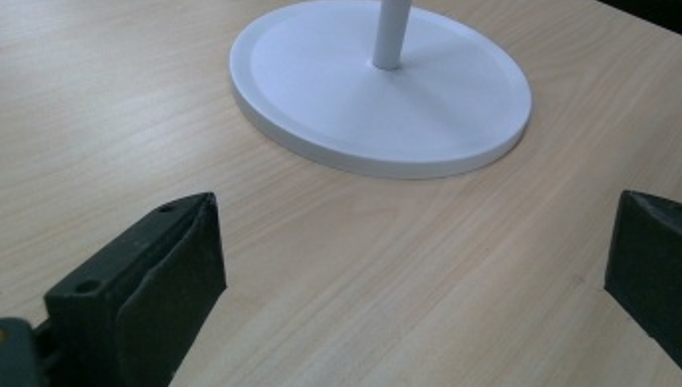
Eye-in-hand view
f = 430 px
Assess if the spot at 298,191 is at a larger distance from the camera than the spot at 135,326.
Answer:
yes
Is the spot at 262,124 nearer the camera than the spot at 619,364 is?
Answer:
no
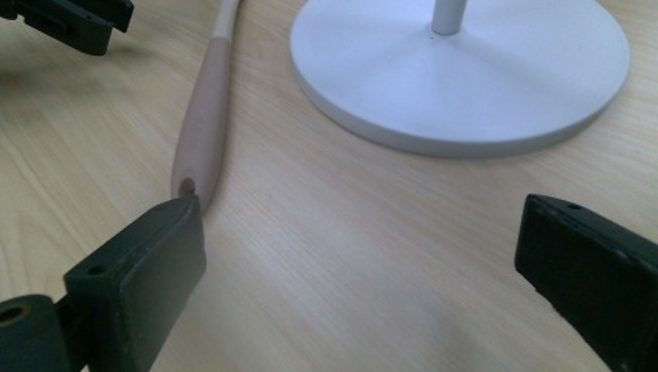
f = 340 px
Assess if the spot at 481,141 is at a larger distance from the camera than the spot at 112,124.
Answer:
no
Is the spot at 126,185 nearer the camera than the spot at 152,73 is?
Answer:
yes
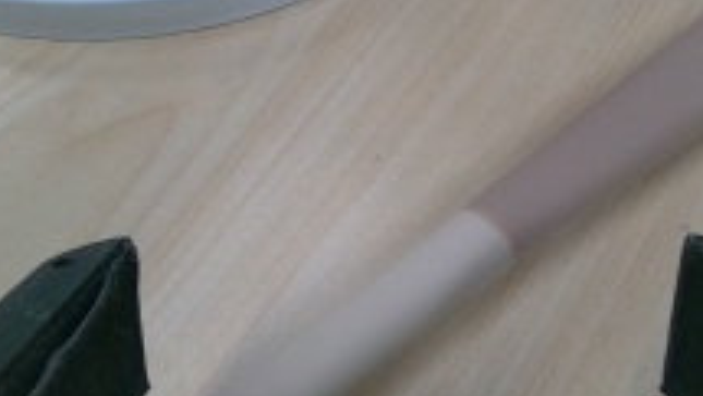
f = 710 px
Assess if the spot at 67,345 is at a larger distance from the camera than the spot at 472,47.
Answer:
no
